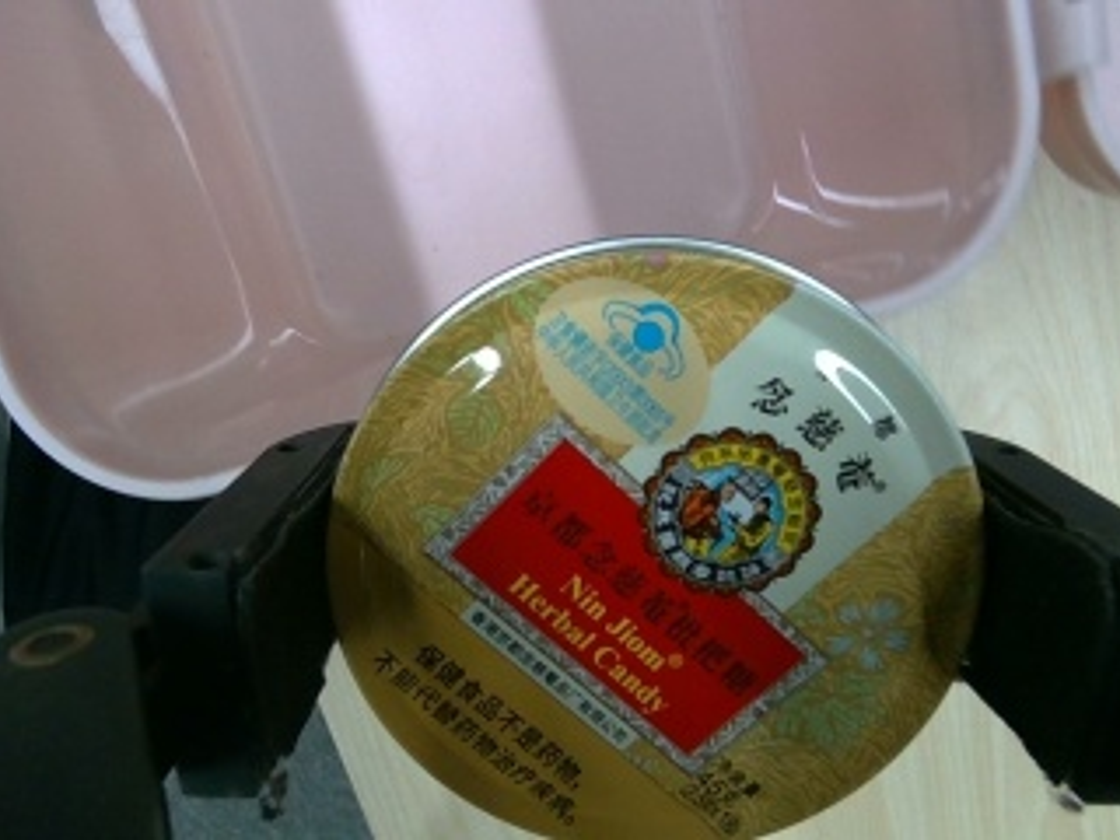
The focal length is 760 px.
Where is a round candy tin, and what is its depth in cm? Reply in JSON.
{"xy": [656, 516], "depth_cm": 7.0}
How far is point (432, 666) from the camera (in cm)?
7.6
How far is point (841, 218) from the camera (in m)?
0.232
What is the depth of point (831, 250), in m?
0.233
